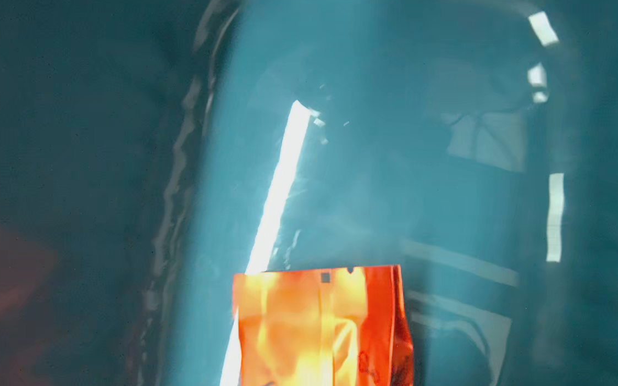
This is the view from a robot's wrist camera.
<question>how far apart pixel column 267, row 3 and the tea bag at column 303, row 366</question>
<answer>The segment joining pixel column 267, row 3 and the tea bag at column 303, row 366 has a length of 0.13m.</answer>
<question>Depth reading at the tea bag at column 303, row 366?</question>
<answer>Relative to the camera, the tea bag at column 303, row 366 sits at a depth of 0.11m.</answer>
<question>Find the depth of pixel column 563, row 73.</question>
<answer>The camera's distance to pixel column 563, row 73 comes out to 0.13m.</answer>
<question>Give me the range from the camera to pixel column 349, row 44.</question>
<answer>From the viewpoint of this photo, pixel column 349, row 44 is 0.15m away.</answer>
<question>Pixel column 266, row 206 is how far from the camera?</question>
<answer>Pixel column 266, row 206 lies at roughly 0.15m from the camera.</answer>
